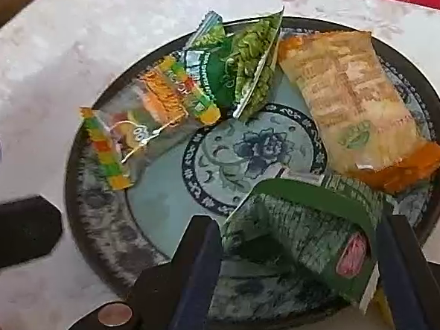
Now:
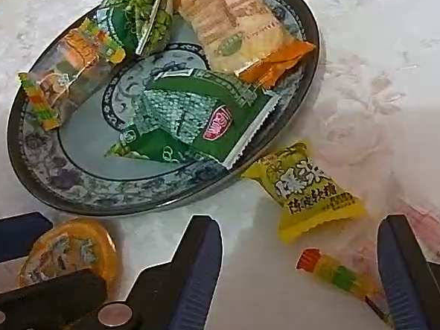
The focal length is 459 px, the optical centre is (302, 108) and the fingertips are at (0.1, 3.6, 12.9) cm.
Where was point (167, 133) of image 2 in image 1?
[283, 248]
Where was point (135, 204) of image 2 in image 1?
[230, 317]
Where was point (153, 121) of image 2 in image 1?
[264, 227]
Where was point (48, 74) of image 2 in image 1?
[119, 120]
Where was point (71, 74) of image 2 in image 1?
[151, 128]
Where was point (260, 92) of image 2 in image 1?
[384, 201]
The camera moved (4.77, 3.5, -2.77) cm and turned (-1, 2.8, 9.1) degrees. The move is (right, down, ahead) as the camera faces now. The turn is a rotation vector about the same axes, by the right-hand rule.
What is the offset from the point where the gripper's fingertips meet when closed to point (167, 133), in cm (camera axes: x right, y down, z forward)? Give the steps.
In image 1: (283, 248)
Lens distortion: small
Without the rotation = (283, 248) rotated by (1, -2.8, -9.1) degrees = (282, 243)
Disparity in x = 282 - 167 = 115 px
Pixels from centre = 282 - 302 = -20 px
Depth = (focal length × move right - pixels from centre × move ahead) / disparity = (459 × 4.77 - (-20) × (-2.77)) / 115 = (2189.43 - 55.4) / 115 = 2134.03 / 115 = 18.6 cm
Right of the camera ≈ -5.7 cm
Down from the camera ≈ 1.1 cm
From the fingertips = (right, down, depth) - fingertips = (-5.7, 1.1, 18.6) - (0.1, 3.6, 12.9) = (-5.8, -2.5, 5.7) cm
Between the fingers? no
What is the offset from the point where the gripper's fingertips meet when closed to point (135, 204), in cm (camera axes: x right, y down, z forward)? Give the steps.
In image 1: (230, 317)
Lens distortion: too large to triangulate
Depth by eye ≈ 17.6 cm
Right of the camera ≈ -6.8 cm
Down from the camera ≈ 3.9 cm
From the fingertips = (right, down, depth) - fingertips = (-6.8, 3.9, 17.6) - (0.1, 3.6, 12.9) = (-6.9, 0.3, 4.7) cm
Between the fingers? no
